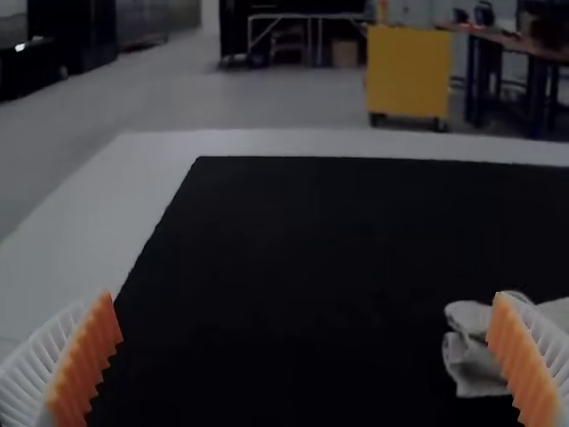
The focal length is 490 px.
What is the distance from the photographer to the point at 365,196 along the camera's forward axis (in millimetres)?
710

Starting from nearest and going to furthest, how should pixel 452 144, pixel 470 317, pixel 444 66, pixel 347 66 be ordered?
pixel 470 317, pixel 452 144, pixel 444 66, pixel 347 66

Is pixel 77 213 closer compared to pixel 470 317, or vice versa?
pixel 470 317

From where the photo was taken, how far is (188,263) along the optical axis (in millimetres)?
535

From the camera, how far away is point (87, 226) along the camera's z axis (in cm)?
61.2

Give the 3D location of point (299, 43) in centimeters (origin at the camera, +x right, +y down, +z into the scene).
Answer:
(-10.1, -242.7, 627.7)

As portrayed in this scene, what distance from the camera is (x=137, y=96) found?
4.521m

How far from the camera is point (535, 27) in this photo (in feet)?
9.795

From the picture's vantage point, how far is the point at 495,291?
48.7cm

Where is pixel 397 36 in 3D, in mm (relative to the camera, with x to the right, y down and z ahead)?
(721, -1472, 3578)

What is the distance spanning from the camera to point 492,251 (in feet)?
1.861

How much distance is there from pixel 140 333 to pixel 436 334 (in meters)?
0.273

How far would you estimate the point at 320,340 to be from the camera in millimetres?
422

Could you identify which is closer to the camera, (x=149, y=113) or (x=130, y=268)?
(x=130, y=268)

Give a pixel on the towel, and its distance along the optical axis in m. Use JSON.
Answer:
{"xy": [476, 351], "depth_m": 0.386}

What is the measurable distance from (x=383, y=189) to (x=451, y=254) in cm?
20.4

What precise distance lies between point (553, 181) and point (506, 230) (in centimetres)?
27.0

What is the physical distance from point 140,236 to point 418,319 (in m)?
0.354
